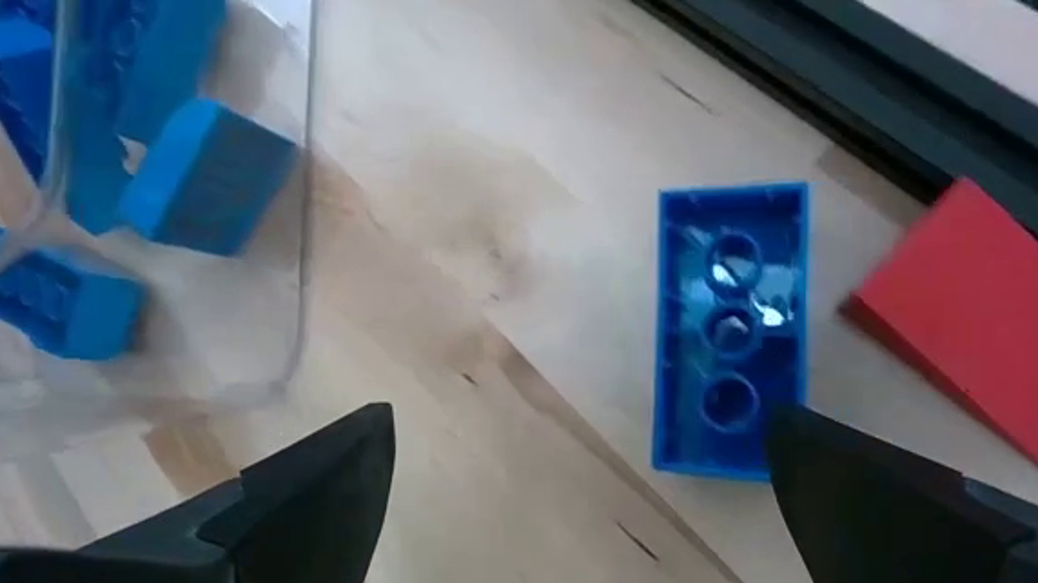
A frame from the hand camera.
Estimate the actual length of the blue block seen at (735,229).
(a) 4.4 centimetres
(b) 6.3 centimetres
b
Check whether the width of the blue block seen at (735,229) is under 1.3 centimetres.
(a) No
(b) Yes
a
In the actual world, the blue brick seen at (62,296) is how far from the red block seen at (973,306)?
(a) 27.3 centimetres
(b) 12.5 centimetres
a
